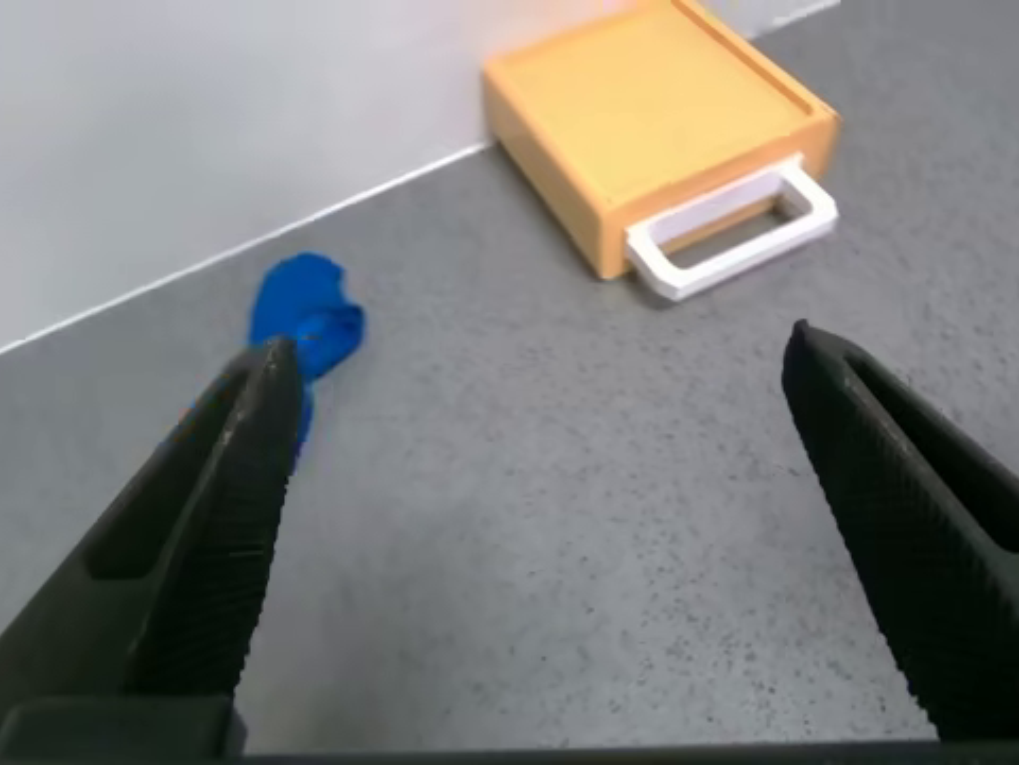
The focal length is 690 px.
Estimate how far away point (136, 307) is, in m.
0.596
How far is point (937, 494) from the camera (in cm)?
8.2
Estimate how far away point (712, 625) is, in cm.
39.1
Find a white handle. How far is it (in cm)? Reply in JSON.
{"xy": [786, 181], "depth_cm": 51.0}
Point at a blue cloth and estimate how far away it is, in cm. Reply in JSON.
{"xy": [304, 311], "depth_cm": 50.2}
